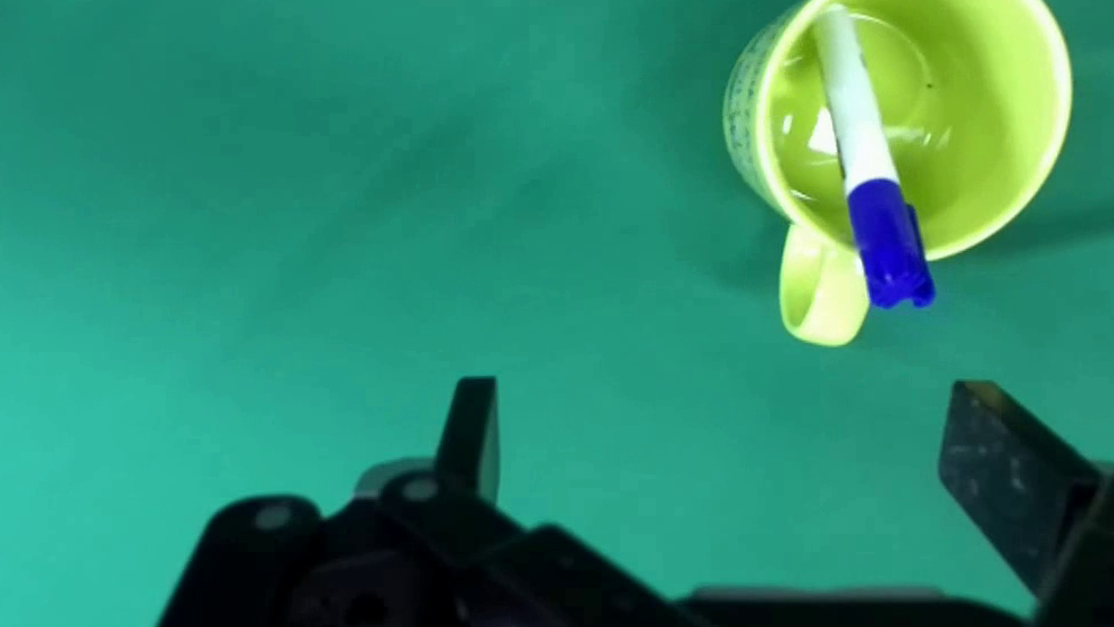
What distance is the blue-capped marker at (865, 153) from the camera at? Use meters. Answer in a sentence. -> The camera is separated from the blue-capped marker at (865, 153) by 0.25 m.
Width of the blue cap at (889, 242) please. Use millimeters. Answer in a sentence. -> Edge to edge, the blue cap at (889, 242) spans 16 mm.
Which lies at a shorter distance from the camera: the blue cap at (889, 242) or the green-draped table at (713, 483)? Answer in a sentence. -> From the camera's viewpoint, the closer of the blue cap at (889, 242) and the green-draped table at (713, 483) is the blue cap.
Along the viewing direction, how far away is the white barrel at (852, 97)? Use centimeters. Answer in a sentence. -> Along the camera's viewing axis, the white barrel at (852, 97) is 27 cm out.
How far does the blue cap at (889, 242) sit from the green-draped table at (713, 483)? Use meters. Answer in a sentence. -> Measured point to point, the green-draped table at (713, 483) and the blue cap at (889, 242) are 0.17 m apart.
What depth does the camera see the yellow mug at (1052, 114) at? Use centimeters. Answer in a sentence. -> From the lens, the yellow mug at (1052, 114) is about 23 cm away.
